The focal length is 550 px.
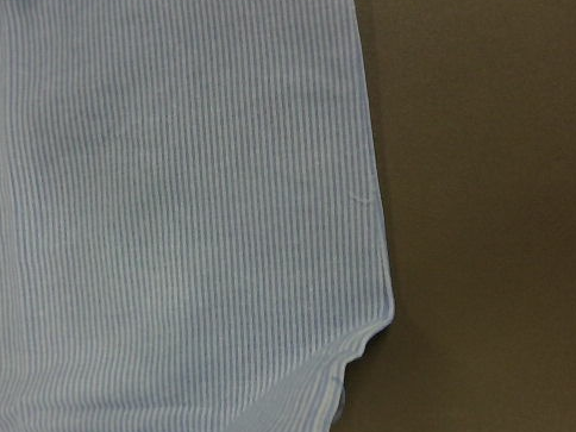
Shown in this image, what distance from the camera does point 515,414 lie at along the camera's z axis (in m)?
0.22

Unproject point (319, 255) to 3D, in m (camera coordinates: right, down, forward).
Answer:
(0.013, 0.016, 0.223)

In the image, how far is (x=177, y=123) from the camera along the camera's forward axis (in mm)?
229

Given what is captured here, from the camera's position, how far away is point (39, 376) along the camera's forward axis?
23.3cm

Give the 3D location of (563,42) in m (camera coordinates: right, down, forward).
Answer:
(0.105, -0.066, 0.217)

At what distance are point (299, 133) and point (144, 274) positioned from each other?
0.09 m

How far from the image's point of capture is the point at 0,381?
0.770ft

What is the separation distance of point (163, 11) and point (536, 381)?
0.21m

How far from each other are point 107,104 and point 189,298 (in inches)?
3.53

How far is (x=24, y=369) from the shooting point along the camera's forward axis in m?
0.23

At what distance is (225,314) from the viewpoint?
22.6 centimetres

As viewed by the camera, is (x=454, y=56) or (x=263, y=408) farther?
(x=454, y=56)

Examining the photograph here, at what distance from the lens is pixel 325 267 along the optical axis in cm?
22.3

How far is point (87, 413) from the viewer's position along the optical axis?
0.23 meters

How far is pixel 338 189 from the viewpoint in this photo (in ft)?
0.73

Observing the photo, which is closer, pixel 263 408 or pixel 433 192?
pixel 263 408

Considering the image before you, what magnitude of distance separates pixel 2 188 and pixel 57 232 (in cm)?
3.2

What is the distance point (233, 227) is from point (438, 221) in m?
0.08

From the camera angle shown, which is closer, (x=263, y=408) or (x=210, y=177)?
(x=263, y=408)

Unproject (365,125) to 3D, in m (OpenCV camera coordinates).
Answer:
(0.031, -0.036, 0.222)

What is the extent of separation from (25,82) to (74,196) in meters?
0.06
